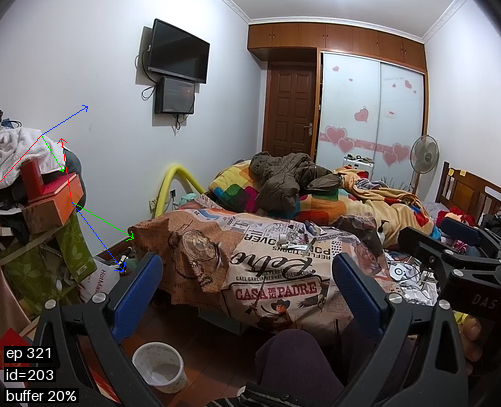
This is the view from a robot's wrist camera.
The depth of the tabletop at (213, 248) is 69.1cm.
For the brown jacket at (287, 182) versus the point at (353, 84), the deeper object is the point at (353, 84).
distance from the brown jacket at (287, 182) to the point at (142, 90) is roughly 116.8cm
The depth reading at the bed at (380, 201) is 99.0cm.
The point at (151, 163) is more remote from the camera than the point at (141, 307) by 132.2cm.
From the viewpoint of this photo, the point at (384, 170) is 219.1cm away.
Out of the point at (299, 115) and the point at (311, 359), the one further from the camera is the point at (299, 115).
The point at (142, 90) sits 111.6cm from the camera.
